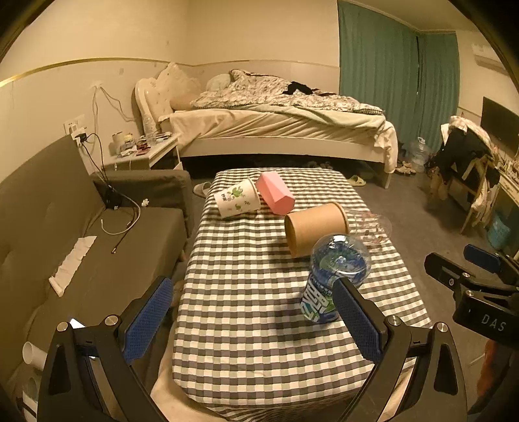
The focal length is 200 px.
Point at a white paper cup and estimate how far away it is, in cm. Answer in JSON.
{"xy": [240, 198], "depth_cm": 37.9}
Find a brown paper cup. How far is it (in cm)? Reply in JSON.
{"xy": [305, 226], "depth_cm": 28.7}
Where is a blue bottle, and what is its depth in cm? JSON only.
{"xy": [337, 255], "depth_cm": 19.1}
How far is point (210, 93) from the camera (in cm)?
145.1
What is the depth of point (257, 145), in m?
1.38
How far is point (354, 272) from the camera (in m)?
0.18
